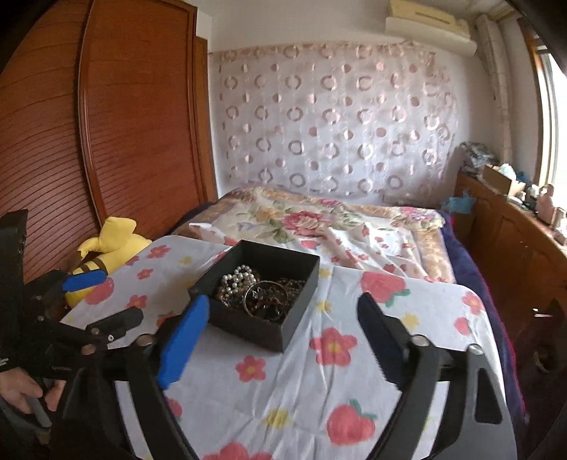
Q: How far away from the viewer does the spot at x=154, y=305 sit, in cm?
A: 28.5
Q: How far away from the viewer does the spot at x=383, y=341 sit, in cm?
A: 7.7
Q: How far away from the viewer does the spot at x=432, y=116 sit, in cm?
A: 133.1
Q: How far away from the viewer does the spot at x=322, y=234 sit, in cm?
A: 98.5
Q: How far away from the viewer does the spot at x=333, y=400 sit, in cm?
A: 16.8
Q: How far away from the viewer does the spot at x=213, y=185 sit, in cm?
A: 223.4
